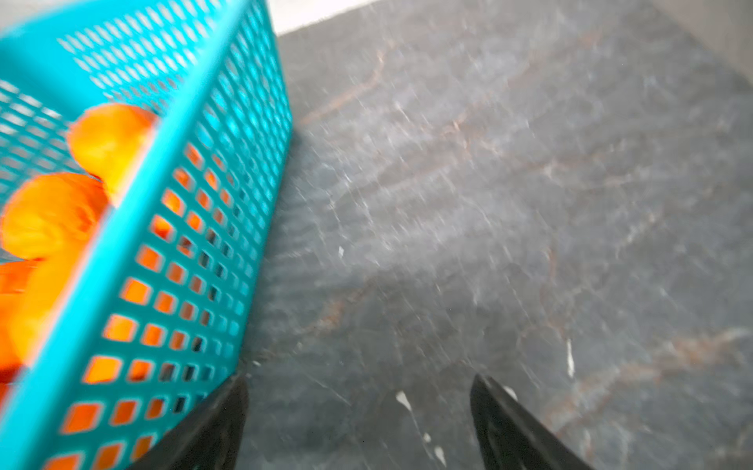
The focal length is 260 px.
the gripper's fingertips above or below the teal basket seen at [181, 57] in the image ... Below
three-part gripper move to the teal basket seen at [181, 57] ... Left: 147 mm, up: 112 mm and forward: 182 mm
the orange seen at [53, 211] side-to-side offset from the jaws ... Left: 196 mm
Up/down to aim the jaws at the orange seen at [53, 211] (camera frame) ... Up
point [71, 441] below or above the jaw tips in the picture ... Below
